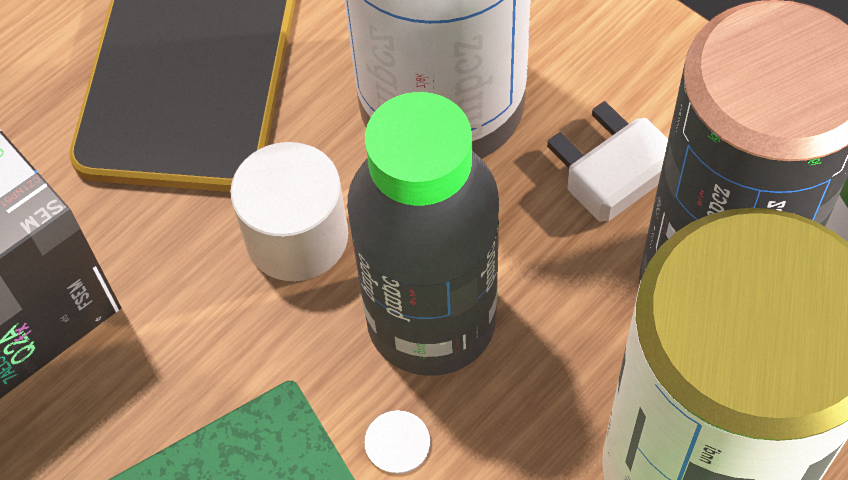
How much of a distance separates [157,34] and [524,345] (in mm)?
193

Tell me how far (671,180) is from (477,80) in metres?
0.092

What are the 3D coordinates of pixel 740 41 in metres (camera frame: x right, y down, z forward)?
(0.087, -0.054, 0.381)

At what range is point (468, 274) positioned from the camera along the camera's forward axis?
42.4 centimetres

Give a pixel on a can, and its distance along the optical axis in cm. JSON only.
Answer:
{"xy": [757, 119], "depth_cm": 36.9}

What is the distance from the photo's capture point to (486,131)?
509 millimetres

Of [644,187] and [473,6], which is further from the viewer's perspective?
[644,187]

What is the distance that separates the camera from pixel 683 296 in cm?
35.8

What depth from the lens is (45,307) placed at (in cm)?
46.4

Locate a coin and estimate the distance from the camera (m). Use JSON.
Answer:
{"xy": [397, 442], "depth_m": 0.469}

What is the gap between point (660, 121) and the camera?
1.735ft

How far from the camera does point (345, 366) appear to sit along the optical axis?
48.5 cm

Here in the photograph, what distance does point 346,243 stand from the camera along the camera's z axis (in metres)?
0.507

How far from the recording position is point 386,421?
0.472 metres

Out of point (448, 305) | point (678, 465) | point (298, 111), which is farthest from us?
point (298, 111)

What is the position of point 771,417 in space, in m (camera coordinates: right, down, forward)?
(0.085, 0.044, 0.341)

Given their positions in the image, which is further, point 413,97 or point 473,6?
point 473,6

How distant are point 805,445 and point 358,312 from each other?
0.623ft

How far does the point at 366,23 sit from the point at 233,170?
0.088 m
